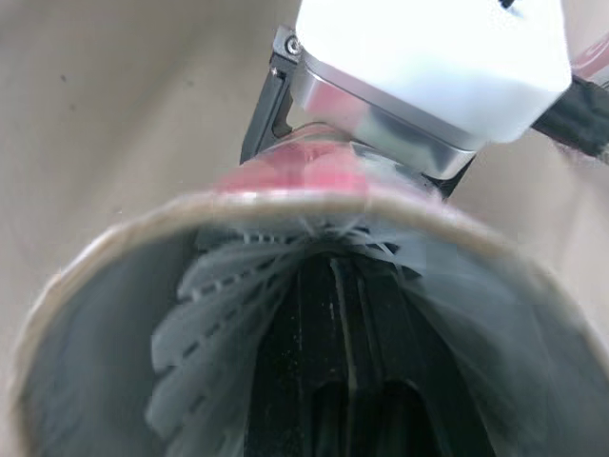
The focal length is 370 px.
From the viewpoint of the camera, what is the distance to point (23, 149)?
0.540 ft

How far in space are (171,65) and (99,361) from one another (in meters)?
0.163

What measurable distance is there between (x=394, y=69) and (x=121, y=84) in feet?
0.525

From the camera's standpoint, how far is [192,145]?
0.180m

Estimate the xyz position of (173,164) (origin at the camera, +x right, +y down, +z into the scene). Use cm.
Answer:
(-6.3, -3.1, 17.7)

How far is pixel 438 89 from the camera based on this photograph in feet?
0.208

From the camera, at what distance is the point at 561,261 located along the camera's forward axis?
0.217m

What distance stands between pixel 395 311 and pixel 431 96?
0.124 feet

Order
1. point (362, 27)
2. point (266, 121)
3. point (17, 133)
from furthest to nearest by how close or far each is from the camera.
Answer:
point (17, 133) > point (266, 121) > point (362, 27)

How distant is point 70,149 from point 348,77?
153 mm

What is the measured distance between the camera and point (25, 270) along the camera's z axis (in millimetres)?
158

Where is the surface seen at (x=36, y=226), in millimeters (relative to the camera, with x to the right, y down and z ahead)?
(-118, -2, 162)

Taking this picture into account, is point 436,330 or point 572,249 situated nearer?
point 436,330

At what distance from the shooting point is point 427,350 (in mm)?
59

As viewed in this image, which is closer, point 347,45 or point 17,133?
point 347,45

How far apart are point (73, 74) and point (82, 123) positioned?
24mm

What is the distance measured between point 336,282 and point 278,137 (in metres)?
0.065

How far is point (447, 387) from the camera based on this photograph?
56mm

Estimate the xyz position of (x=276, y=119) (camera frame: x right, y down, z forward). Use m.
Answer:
(-0.009, -0.034, 0.114)

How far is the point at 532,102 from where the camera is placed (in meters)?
0.062

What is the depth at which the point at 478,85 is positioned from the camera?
0.062 metres

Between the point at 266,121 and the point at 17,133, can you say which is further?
the point at 17,133

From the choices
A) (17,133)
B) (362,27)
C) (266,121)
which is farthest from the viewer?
(17,133)
